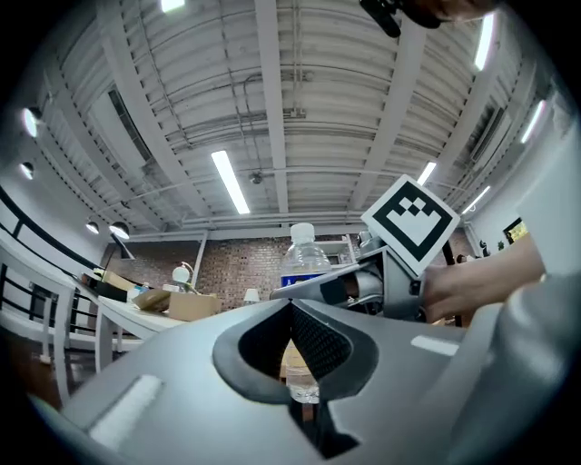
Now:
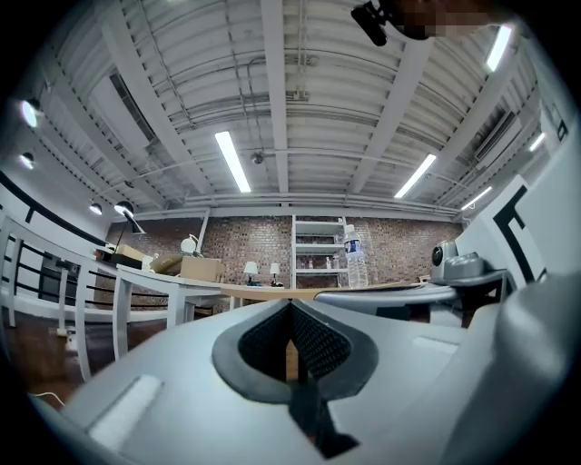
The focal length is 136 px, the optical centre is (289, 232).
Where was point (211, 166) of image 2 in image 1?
[209, 187]
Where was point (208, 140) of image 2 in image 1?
[205, 160]
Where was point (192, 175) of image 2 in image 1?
[189, 197]
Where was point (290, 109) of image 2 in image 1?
[288, 127]
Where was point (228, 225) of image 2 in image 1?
[226, 248]
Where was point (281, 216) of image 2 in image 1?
[282, 237]
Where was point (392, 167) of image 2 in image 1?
[392, 179]
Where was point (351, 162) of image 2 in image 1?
[351, 177]
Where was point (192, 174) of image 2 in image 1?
[188, 196]
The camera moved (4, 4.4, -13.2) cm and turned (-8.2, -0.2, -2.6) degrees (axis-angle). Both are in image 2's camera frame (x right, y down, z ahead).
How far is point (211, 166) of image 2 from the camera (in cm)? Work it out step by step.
Match in image 1: (209, 187)
Lens distortion: too large to triangulate
Depth by eye ≈ 251.7 cm
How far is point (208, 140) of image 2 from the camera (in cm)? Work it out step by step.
Match in image 1: (205, 160)
Lens distortion: too large to triangulate
Depth by eye ≈ 194.3 cm
